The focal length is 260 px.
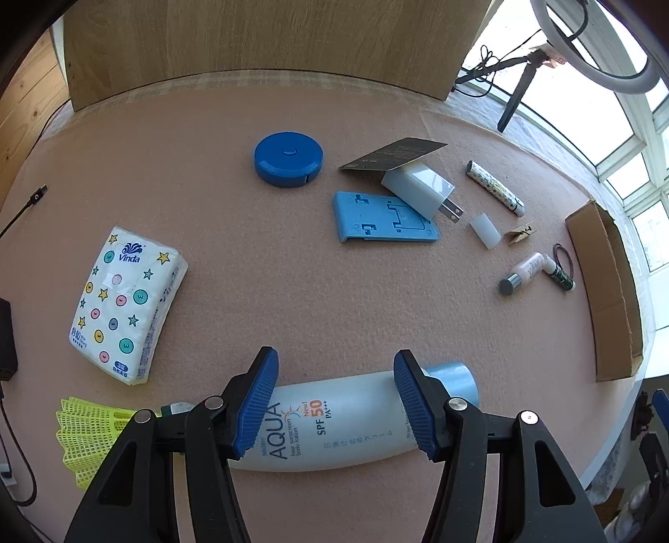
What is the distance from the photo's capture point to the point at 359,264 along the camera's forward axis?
16.0cm

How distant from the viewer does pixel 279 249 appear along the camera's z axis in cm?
15.1

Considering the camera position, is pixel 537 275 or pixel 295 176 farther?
pixel 537 275

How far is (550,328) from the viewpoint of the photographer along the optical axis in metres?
0.19

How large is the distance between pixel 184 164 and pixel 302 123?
0.351 ft

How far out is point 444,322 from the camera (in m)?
0.16

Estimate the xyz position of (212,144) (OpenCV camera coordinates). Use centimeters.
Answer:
(-9.9, -11.2, 16.6)

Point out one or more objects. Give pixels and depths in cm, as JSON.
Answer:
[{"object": "AQUA sunscreen bottle", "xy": [335, 426], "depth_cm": 10.2}, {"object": "worktop", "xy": [272, 293], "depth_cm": 14.2}]

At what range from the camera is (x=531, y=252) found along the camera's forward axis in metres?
0.21

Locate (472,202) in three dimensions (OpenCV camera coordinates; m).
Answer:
(0.128, -0.078, 0.209)

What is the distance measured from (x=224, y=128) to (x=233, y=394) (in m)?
0.20

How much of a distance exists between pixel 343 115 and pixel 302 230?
0.14m

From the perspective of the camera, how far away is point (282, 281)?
145 mm

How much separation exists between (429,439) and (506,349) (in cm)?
14.8

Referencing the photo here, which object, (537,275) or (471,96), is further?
(471,96)

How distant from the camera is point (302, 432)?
0.10 m

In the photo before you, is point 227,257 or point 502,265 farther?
point 502,265

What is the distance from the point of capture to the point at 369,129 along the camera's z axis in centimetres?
20.9
